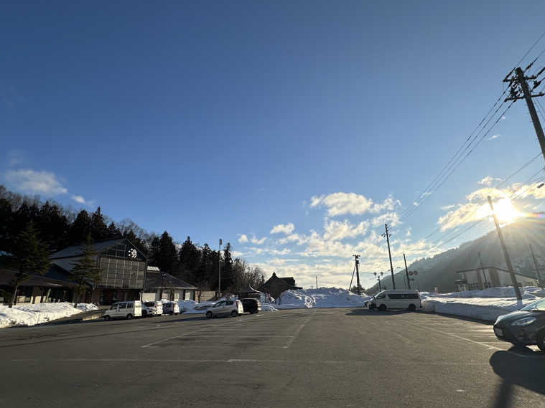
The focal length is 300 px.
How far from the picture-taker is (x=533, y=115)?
1399 cm

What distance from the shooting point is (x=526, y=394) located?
5167 mm

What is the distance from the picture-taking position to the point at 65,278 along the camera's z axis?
43.0 m

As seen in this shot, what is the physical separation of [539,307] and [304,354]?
775 centimetres

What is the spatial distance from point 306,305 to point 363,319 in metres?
38.6

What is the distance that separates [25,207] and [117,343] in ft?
221

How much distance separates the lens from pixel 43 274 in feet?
122

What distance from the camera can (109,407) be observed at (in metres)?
4.94

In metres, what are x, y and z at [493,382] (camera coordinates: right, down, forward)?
(4.41, 3.57, 5.88)

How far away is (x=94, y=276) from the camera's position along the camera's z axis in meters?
38.2

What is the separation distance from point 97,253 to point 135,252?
984 centimetres

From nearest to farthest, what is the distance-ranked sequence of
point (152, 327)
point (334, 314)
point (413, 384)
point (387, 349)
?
point (413, 384)
point (387, 349)
point (152, 327)
point (334, 314)

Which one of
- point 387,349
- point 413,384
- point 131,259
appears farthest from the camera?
point 131,259

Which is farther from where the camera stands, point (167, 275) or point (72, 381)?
point (167, 275)

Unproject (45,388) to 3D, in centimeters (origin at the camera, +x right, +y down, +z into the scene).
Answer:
(-475, 389, 609)

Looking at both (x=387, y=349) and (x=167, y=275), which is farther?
(x=167, y=275)

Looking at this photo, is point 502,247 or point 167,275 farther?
point 167,275

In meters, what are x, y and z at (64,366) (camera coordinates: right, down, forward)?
(-5.82, 4.58, 8.16)

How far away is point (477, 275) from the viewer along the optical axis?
190ft

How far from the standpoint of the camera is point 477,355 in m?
8.54

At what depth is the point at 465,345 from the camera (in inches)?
402

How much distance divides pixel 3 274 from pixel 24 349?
31.8 m

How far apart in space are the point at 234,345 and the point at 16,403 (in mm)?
7084
